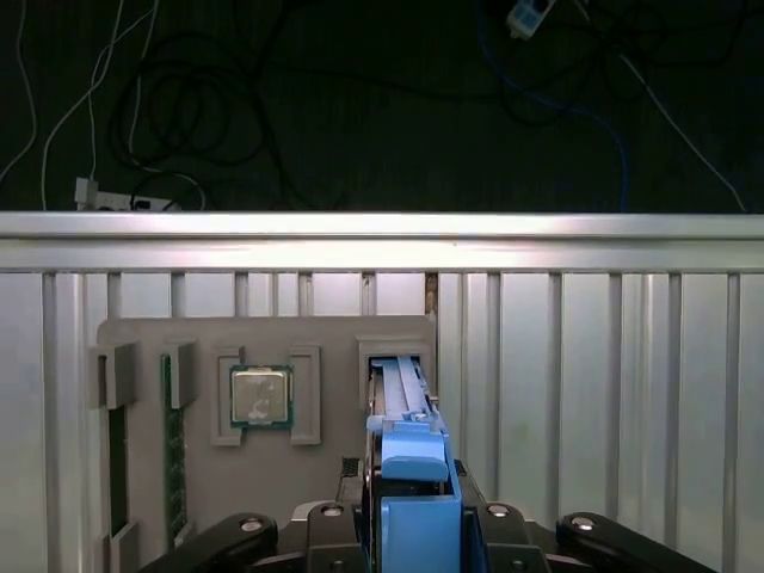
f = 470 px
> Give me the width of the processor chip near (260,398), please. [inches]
It's about 1.4 inches across.
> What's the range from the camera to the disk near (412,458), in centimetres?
About 12.9 centimetres.
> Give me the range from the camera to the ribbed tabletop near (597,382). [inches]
Roughly 11.9 inches.
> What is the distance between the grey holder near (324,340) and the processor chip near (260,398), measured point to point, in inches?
Straight line: 1.9 inches.
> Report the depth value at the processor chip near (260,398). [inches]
It's about 10.8 inches away.
